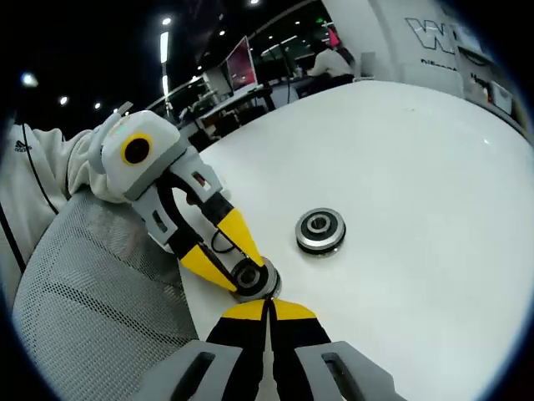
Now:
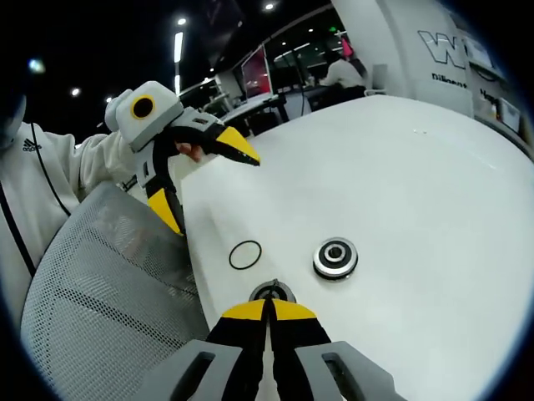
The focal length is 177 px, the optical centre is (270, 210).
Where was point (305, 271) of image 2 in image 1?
[289, 248]
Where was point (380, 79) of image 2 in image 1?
[369, 67]
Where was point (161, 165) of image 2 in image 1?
moved
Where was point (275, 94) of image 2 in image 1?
[260, 84]
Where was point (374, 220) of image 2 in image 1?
[361, 192]
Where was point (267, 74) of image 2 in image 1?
[251, 66]
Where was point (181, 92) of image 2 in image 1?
[170, 92]
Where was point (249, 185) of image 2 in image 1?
[234, 171]
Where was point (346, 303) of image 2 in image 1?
[335, 280]
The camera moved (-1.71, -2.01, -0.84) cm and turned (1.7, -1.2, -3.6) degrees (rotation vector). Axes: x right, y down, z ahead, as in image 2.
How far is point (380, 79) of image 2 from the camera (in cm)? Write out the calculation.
Match in image 1: (369, 67)
Lens distortion: too large to triangulate
Depth ≈ 133.9 cm
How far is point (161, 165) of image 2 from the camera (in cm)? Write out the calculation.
Match in image 1: it moved, so can't triangulate
Depth ≈ 16.7 cm
